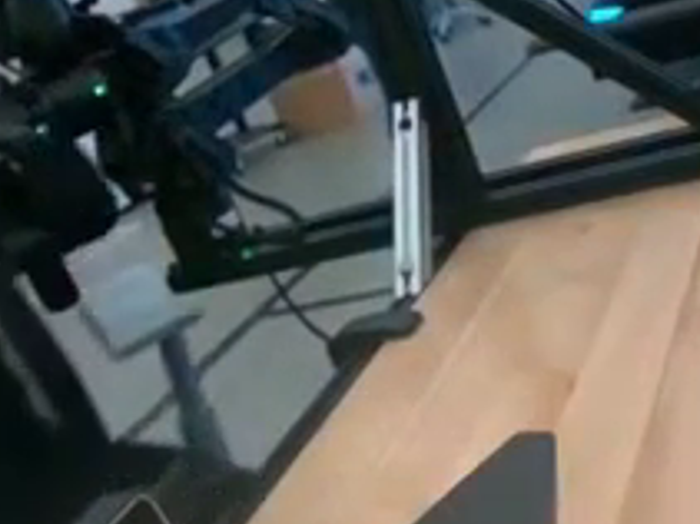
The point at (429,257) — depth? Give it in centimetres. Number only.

76.7

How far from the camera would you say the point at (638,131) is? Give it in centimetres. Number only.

87.8

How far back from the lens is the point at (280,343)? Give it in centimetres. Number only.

75.9

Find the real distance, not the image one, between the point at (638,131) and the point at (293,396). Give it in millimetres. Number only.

397

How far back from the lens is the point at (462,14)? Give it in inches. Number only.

31.7

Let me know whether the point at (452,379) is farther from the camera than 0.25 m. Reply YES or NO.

YES

